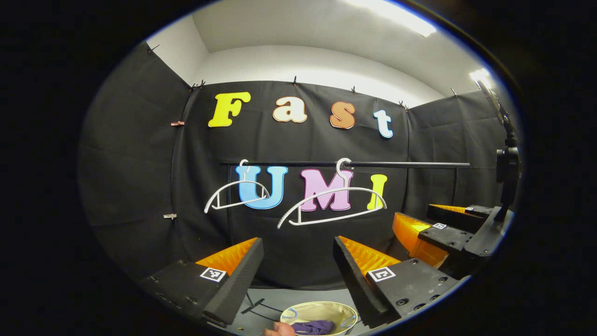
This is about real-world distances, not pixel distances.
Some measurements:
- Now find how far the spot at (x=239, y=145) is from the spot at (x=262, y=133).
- 0.17 metres.
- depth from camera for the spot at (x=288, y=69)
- 1.03 metres.
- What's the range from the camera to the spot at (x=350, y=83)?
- 1.09 metres.
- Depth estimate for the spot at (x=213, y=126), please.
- 0.87 metres.
